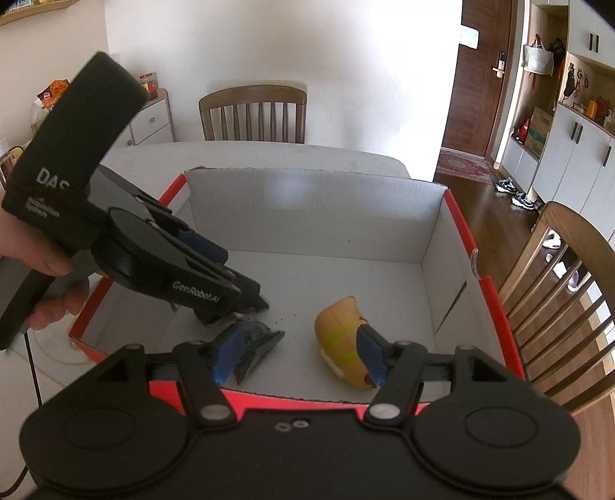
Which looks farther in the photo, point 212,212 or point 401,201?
point 212,212

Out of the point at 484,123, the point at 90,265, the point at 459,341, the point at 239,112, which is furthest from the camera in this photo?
the point at 484,123

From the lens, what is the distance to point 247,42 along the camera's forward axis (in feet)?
3.036

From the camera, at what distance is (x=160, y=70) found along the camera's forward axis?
1.022 metres

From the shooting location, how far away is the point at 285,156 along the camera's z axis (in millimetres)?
543

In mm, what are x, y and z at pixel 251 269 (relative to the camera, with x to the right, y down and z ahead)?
(-57, 7, 322)

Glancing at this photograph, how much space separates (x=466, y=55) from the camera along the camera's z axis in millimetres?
1812

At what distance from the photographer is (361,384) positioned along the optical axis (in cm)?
20.5

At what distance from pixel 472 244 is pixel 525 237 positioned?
2.056 meters

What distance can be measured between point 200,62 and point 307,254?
47.40 inches

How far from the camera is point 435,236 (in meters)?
0.281

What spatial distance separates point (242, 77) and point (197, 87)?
23.2cm

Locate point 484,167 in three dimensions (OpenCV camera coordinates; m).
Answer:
(1.821, -0.945, 2.316)

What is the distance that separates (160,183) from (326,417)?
1.774ft

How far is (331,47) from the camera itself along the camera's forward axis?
905mm

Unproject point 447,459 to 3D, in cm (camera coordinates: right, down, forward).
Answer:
(2.7, 3.6, 3.8)

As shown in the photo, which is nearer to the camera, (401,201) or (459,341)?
(459,341)

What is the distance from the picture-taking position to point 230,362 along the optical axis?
0.348 feet

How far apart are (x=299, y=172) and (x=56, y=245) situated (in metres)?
0.219

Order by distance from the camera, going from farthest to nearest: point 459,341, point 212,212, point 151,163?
point 151,163
point 212,212
point 459,341

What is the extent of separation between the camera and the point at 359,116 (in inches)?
43.39

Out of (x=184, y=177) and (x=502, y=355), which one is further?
(x=184, y=177)

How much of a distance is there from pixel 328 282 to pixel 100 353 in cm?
23.2
